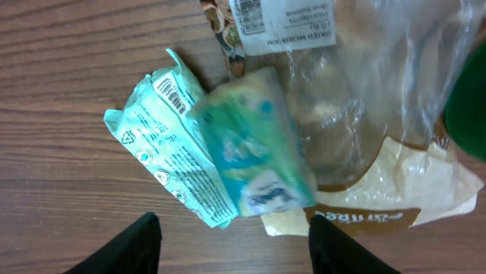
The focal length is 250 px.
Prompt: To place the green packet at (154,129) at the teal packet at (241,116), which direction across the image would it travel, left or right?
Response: Right.

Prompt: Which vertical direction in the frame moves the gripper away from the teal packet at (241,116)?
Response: Down.

